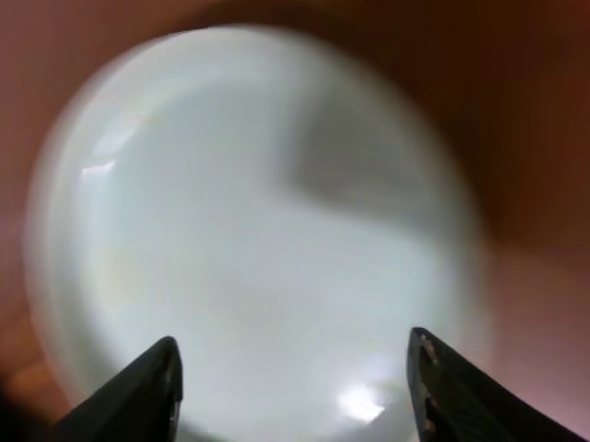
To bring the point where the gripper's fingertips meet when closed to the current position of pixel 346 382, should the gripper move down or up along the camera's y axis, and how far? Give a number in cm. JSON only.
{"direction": "down", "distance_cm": 2.7}

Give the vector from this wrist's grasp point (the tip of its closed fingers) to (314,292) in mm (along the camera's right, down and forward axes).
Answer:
(10, -7, 59)

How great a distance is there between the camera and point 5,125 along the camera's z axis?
23.1 centimetres

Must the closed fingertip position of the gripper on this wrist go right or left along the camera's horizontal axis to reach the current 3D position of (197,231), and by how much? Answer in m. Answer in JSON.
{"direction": "left", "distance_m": 0.039}

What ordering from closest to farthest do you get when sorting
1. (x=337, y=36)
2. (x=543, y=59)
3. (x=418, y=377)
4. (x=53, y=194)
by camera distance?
(x=418, y=377) → (x=543, y=59) → (x=337, y=36) → (x=53, y=194)

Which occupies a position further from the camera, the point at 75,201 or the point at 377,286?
the point at 75,201

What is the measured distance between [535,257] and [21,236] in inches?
10.39

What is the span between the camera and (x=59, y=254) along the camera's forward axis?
176mm

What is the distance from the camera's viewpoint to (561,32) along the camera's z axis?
0.117m

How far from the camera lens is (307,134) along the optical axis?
146 mm

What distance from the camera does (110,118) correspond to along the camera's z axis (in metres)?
0.161

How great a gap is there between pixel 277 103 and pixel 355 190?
0.043 meters

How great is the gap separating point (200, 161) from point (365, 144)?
6.9 centimetres

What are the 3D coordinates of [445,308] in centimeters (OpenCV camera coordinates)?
(5.1, 3.0, 13.6)

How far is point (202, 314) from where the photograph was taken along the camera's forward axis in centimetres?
17.7

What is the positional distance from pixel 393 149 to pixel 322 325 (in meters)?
0.071

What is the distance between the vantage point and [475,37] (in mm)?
126

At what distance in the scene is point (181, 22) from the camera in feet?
0.561

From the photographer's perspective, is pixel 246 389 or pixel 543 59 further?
pixel 246 389

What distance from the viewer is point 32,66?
0.707 ft

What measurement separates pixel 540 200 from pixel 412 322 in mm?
56

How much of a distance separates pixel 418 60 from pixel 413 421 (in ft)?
0.409

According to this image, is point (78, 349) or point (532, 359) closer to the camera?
point (532, 359)

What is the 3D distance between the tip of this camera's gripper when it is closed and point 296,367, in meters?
0.070

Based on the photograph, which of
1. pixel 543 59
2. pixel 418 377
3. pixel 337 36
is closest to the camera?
pixel 418 377

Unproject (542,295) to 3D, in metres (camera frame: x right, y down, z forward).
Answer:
(0.077, 0.023, 0.126)

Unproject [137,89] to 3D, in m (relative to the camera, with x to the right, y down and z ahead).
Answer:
(-0.062, -0.052, 0.154)
